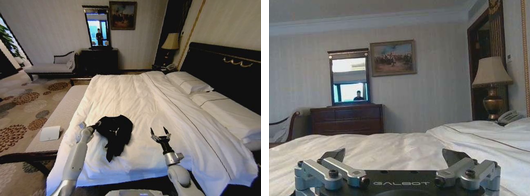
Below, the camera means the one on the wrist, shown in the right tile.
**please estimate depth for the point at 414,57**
3.60 m

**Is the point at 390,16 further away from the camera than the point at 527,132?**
yep

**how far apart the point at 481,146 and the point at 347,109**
2.56 m

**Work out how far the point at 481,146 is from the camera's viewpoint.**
0.77 m

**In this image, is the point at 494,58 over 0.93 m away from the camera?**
yep

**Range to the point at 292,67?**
3.53 m

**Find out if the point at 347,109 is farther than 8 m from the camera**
nope

